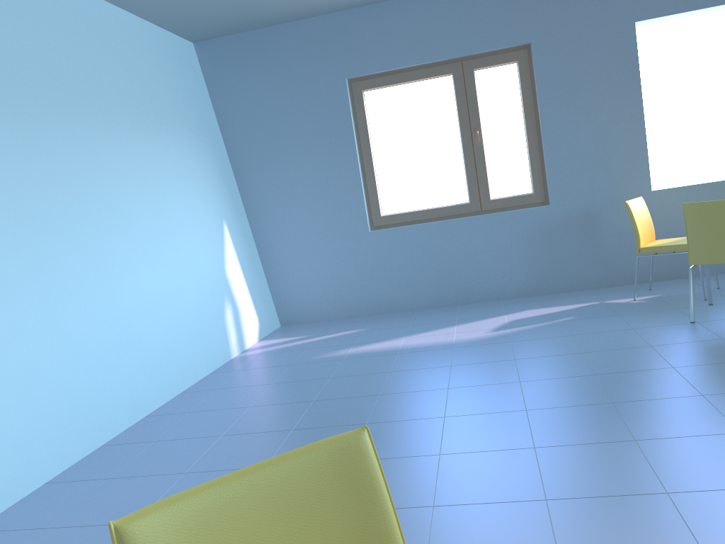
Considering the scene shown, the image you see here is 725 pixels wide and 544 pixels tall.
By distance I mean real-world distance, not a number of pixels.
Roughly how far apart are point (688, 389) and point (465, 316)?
217 cm

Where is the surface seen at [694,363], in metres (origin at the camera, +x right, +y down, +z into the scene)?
(1.56, 0.43, 2.96)

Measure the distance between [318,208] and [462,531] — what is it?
3763 mm

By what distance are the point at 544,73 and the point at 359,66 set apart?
1.46m

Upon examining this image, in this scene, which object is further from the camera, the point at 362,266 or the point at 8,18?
the point at 362,266

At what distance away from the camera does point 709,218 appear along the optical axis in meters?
3.48

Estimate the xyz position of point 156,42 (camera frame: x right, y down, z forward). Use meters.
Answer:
(-1.51, -1.68, 4.62)

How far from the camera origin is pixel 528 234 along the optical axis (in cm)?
505

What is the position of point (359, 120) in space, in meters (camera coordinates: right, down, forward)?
(-0.03, -1.26, 5.20)

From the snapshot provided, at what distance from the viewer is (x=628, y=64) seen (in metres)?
4.74

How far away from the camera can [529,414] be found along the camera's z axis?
8.72ft

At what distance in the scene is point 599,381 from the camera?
2.92m

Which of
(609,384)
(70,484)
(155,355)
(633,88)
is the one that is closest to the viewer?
(70,484)

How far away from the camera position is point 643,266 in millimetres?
4929

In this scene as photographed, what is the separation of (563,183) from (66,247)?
11.9 ft

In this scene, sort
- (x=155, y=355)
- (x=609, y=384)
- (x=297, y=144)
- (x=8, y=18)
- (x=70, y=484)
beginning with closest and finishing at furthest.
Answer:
(x=70, y=484), (x=609, y=384), (x=8, y=18), (x=155, y=355), (x=297, y=144)

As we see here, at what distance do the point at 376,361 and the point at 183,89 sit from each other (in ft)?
8.68

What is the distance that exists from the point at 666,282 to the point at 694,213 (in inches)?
57.4

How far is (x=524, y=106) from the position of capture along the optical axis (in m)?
4.96

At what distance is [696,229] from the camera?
140 inches

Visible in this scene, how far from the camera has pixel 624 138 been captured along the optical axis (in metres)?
4.82

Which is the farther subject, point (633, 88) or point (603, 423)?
point (633, 88)
